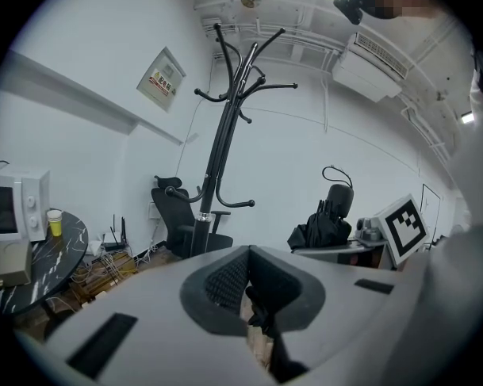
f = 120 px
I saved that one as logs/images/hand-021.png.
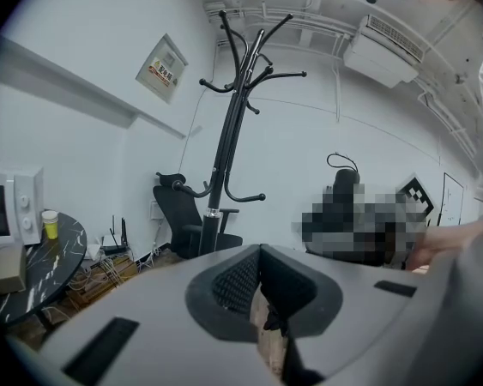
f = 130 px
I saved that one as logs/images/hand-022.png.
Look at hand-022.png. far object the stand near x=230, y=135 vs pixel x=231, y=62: pixel x=231, y=62
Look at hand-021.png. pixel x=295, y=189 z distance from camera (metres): 1.32
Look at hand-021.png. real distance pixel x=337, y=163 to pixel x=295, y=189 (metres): 0.66
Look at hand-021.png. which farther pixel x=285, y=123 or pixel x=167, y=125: pixel x=285, y=123
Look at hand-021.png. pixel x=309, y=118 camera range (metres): 1.25
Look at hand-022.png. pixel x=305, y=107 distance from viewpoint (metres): 1.22
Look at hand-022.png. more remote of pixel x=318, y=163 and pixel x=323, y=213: pixel x=318, y=163
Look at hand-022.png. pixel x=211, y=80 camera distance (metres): 1.41
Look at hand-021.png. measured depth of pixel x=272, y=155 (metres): 1.34
